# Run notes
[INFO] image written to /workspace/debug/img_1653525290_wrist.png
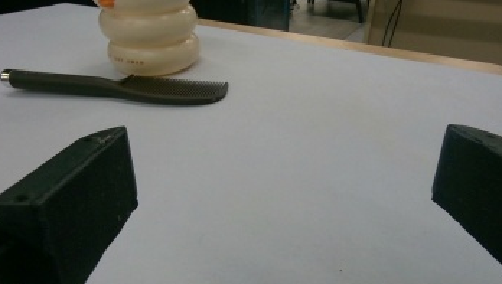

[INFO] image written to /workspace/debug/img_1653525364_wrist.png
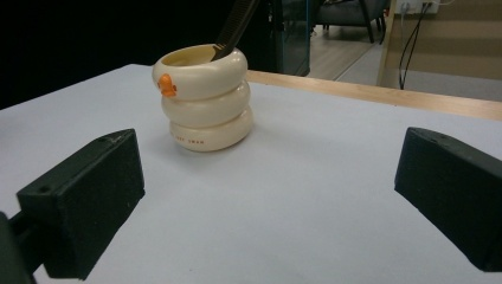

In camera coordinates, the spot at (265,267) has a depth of 178 mm.
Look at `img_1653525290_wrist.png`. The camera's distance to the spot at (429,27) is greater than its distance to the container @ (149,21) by 980 mm.
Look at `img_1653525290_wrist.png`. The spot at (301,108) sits 283 mm from the camera.
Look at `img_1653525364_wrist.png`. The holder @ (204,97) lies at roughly 256 mm from the camera.
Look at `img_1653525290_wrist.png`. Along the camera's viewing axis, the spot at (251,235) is 170 mm out.
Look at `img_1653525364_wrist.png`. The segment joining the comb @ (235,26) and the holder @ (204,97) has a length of 83 mm.
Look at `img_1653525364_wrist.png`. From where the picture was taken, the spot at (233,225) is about 209 mm away.
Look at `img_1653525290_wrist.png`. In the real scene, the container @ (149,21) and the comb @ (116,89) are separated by 75 mm, point to point.
